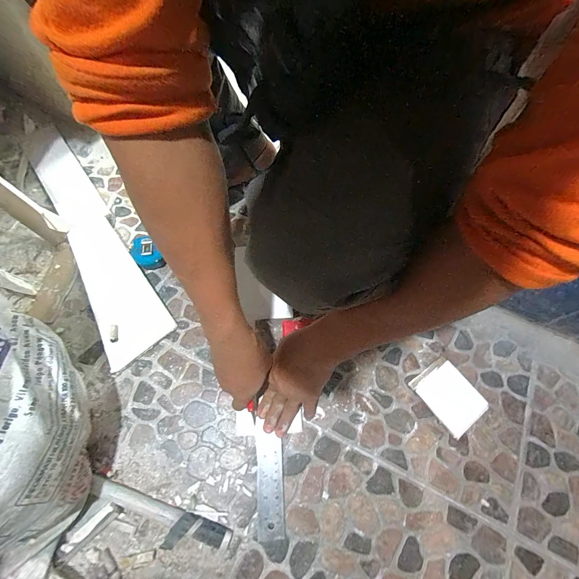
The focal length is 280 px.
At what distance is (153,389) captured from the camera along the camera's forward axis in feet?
1.479

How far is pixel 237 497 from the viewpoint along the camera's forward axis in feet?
1.304

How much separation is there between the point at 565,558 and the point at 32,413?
27.95 inches

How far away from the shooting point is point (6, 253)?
1.724ft

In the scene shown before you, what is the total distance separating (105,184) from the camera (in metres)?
0.612

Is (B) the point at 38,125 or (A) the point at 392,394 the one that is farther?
(B) the point at 38,125

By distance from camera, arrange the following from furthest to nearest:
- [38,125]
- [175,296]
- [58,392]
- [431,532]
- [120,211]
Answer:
1. [38,125]
2. [120,211]
3. [175,296]
4. [431,532]
5. [58,392]

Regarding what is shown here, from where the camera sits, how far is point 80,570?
35.6 cm

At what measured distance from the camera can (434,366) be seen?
482mm

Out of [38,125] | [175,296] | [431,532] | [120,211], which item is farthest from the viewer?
[38,125]

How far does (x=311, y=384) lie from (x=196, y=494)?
0.232m

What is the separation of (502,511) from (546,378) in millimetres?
229

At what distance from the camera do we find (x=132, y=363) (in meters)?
0.462

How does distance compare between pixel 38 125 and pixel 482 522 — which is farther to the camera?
pixel 38 125

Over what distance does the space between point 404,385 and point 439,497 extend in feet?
0.518

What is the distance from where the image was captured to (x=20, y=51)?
0.592 metres

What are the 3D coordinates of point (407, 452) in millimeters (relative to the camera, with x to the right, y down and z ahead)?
(182, 252, 434)

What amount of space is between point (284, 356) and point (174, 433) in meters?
0.216

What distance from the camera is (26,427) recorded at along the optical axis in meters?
0.303

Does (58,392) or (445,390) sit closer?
(58,392)

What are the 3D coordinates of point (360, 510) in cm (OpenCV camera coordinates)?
(10.1, 31.5, 40.0)

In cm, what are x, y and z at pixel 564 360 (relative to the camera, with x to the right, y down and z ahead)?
(49.1, 12.7, 50.2)

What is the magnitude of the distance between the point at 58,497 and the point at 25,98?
2.660ft
